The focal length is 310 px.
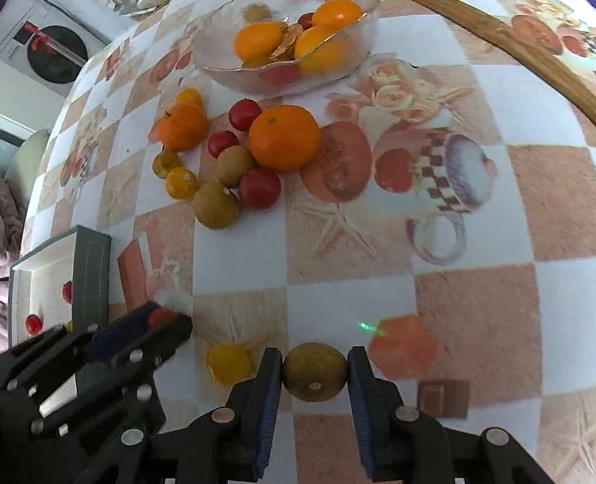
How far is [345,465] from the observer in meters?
0.122

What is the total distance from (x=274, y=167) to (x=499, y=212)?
0.119 m

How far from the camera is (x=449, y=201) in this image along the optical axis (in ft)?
0.453

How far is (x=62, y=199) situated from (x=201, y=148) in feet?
0.770

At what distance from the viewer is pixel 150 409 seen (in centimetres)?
9.6

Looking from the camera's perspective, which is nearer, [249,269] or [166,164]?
[249,269]

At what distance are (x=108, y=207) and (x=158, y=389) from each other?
0.166 meters

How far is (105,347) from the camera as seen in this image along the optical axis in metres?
0.140

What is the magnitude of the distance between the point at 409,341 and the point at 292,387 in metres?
0.059

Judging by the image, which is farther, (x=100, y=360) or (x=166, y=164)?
(x=166, y=164)

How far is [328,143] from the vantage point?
171 mm

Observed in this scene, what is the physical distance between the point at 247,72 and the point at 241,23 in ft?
0.330

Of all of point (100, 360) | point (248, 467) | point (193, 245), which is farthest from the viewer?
point (193, 245)

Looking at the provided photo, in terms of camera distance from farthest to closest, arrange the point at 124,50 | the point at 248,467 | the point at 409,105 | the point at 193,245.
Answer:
the point at 124,50 → the point at 193,245 → the point at 409,105 → the point at 248,467

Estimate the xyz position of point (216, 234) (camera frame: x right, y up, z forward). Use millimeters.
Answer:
(-49, 5, 182)

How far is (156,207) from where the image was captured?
210mm

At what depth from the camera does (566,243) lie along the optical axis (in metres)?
0.110

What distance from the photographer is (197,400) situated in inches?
6.30

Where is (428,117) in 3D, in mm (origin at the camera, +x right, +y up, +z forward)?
(72, 74, 153)

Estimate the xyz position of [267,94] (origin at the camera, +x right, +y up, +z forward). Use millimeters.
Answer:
(-20, 96, 181)

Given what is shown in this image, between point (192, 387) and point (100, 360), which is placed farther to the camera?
point (192, 387)

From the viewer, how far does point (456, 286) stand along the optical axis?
0.417ft

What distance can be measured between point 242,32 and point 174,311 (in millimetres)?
199
